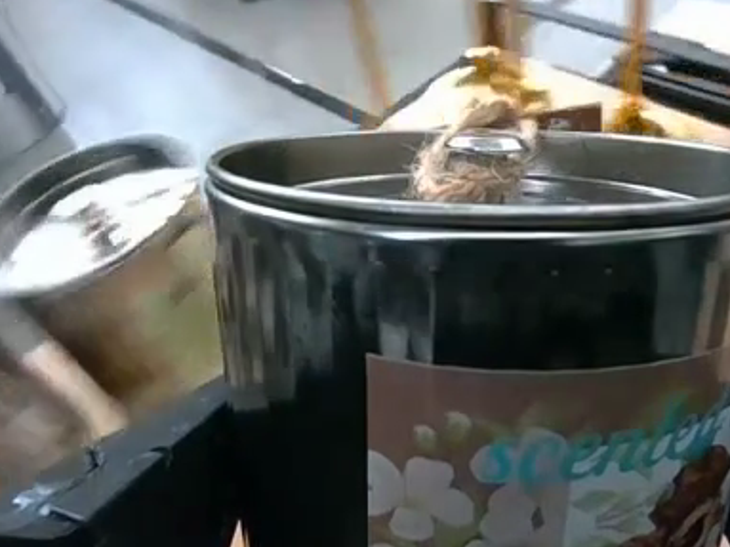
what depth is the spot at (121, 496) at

0.066m

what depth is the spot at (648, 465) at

0.063m

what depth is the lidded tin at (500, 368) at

0.059m

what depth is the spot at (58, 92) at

2.772m

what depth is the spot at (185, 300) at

0.207m

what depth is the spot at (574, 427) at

0.060m

